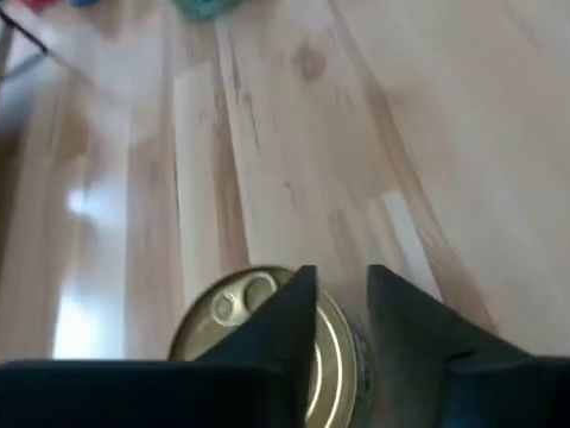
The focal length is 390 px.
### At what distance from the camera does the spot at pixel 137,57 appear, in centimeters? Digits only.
35

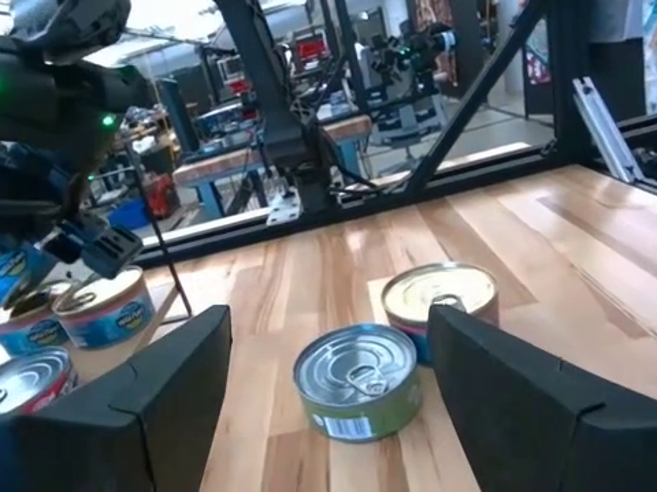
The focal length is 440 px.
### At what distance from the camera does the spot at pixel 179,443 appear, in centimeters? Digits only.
7

